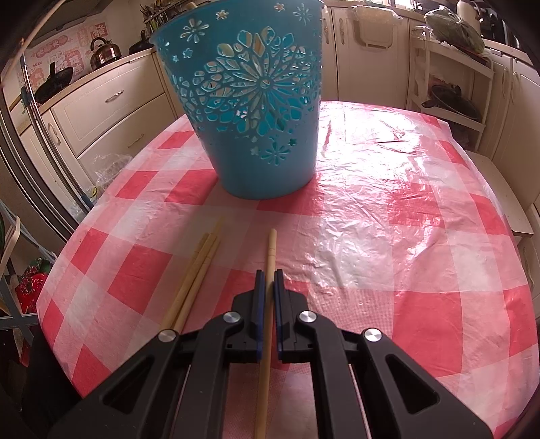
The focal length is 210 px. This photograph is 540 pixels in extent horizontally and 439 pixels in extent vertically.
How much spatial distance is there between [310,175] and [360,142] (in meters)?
0.097

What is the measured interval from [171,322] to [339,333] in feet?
0.356

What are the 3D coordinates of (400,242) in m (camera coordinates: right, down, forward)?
(0.094, 0.012, 0.129)

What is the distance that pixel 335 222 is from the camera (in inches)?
5.99

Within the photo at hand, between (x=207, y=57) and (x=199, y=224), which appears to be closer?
(x=207, y=57)

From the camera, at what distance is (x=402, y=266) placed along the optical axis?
0.117 m

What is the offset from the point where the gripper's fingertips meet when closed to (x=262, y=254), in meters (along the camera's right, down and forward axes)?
(-0.007, -0.017, 0.016)

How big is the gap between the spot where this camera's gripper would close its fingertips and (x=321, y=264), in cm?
3.5

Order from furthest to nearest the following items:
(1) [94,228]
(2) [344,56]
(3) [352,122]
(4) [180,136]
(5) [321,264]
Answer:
(2) [344,56]
(4) [180,136]
(3) [352,122]
(1) [94,228]
(5) [321,264]

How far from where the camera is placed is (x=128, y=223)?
0.193 metres

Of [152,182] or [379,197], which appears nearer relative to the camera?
[379,197]

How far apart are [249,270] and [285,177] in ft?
0.259

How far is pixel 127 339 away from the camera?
0.110m

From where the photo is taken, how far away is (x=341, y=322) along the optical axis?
104 mm

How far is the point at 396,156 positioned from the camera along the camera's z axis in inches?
7.63

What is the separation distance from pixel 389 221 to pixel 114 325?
0.235 meters

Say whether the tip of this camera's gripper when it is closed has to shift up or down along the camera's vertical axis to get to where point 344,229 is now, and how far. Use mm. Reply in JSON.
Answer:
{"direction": "up", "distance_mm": 34}

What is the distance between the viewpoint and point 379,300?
10.7 cm

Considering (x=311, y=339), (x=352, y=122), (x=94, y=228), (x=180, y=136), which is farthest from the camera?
(x=180, y=136)

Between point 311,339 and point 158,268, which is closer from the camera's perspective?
point 311,339

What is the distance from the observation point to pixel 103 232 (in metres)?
0.190

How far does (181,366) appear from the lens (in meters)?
0.061

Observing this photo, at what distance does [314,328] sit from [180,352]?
0.170 feet

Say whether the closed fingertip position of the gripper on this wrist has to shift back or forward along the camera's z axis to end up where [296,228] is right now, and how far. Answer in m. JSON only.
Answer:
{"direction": "forward", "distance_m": 0.026}

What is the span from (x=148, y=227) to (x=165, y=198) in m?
0.041

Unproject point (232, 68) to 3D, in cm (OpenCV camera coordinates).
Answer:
(-2.1, -8.8, 9.0)

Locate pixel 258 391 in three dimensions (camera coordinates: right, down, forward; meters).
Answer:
(-0.006, 0.088, 0.085)
